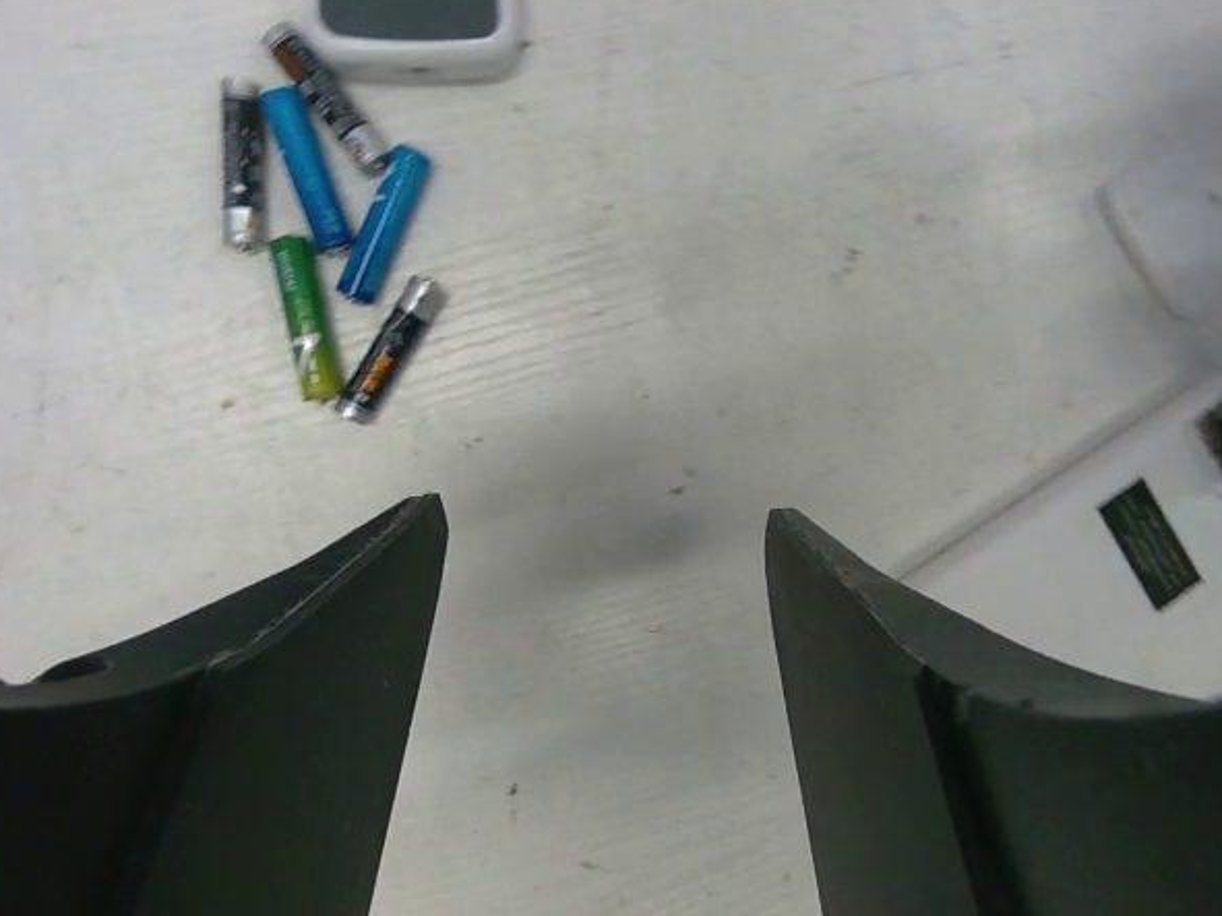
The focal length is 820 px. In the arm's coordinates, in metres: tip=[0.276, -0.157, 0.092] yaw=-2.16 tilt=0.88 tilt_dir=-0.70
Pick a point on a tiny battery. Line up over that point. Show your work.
Tiny battery: at (391, 211)
Going straight down, the gripper lands at: (576, 485)
Offset right in the picture ≈ -0.050 m
Offset up in the picture ≈ 0.073 m
Picture right, in the arm's axes = (cos(yaw), sin(yaw)) = (cos(-2.16), sin(-2.16)) = (-0.556, -0.831)
Picture up, in the arm's axes = (-sin(yaw), cos(yaw)) = (0.831, -0.556)
Move = offset right × picture right + offset up × picture up = -0.050 × (-0.556, -0.831) + 0.073 × (0.831, -0.556) = (0.088, 0.001) m
New position = tip + move = (0.276, -0.157) + (0.088, 0.001) = (0.364, -0.156) m
Distance to move = √(0.088² + 0.001²) = 0.088 m
Already lined up (within 0.02 m)? 0.088 ≥ 0.02, so no
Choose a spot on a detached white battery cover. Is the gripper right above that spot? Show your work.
Detached white battery cover: at (1136, 565)
Going straight down, the gripper lands at: (576, 485)
Offset right in the picture ≈ 0.160 m
Offset up in the picture ≈ -0.023 m
Picture right, in the arm's axes = (cos(yaw), sin(yaw)) = (cos(-2.16), sin(-2.16)) = (-0.556, -0.831)
Picture up, in the arm's axes = (-sin(yaw), cos(yaw)) = (0.831, -0.556)
Move = offset right × picture right + offset up × picture up = 0.160 × (-0.556, -0.831) + (-0.023) × (0.831, -0.556) = (-0.108, -0.120) m
New position = tip + move = (0.276, -0.157) + (-0.108, -0.120) = (0.168, -0.277) m
Distance to move = √((-0.108)² + (-0.120)²) = 0.161 m
Lined up (within 0.02 m)? 0.161 ≥ 0.02, so no
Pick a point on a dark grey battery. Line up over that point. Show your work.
Dark grey battery: at (240, 94)
Going straight down, the gripper lands at: (576, 485)
Offset right in the picture ≈ -0.088 m
Offset up in the picture ≈ 0.101 m
Picture right, in the arm's axes = (cos(yaw), sin(yaw)) = (cos(-2.16), sin(-2.16)) = (-0.556, -0.831)
Picture up, in the arm's axes = (-sin(yaw), cos(yaw)) = (0.831, -0.556)
Move = offset right × picture right + offset up × picture up = -0.088 × (-0.556, -0.831) + 0.101 × (0.831, -0.556) = (0.133, 0.017) m
New position = tip + move = (0.276, -0.157) + (0.133, 0.017) = (0.409, -0.140) m
Distance to move = √(0.133² + 0.017²) = 0.134 m
Already lined up (within 0.02 m)? 0.134 ≥ 0.02, so no
